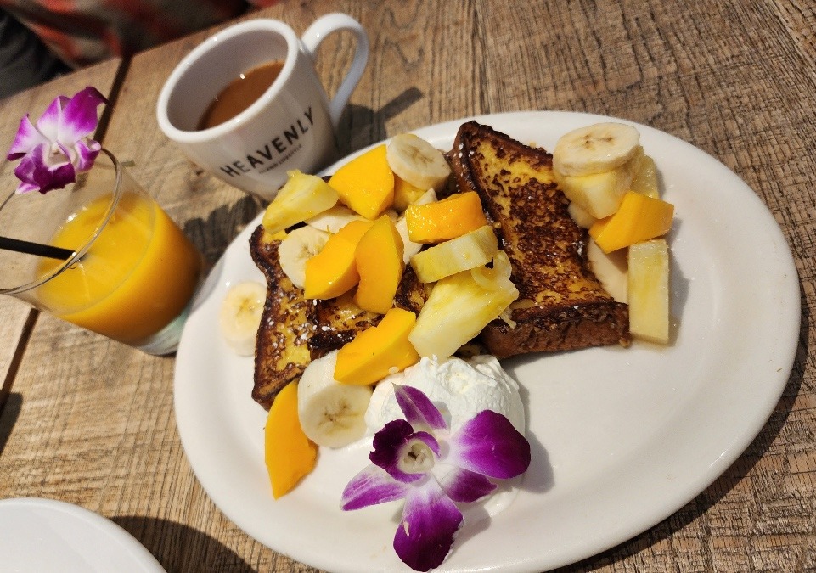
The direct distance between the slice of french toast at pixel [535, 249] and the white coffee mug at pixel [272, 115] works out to 137 mm.
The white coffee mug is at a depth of 306 mm.
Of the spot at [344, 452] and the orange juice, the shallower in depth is the spot at [344, 452].
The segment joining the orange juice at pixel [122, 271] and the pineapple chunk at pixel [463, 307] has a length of 166 mm.
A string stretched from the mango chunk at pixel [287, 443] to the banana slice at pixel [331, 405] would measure 25 mm.
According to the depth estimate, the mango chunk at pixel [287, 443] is 260 mm from the camera.
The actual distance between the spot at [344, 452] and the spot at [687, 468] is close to 127 mm.
